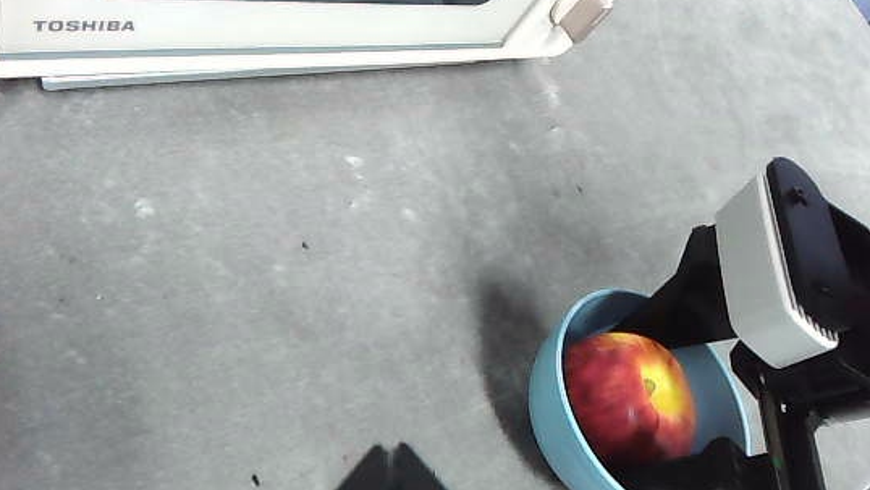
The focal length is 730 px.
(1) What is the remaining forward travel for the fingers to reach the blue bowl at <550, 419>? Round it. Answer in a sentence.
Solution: The forward offset of the blue bowl at <550, 419> from the gripper's fingertips along the approach axis is 20 centimetres.
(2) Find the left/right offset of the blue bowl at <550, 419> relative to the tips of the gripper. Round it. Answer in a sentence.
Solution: Taken left-right from the claw, the blue bowl at <550, 419> is located 7 centimetres right.
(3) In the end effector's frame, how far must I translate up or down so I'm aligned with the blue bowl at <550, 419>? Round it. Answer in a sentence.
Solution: In the tool frame, the vertical correction needed to align with the blue bowl at <550, 419> is 11 centimetres down.
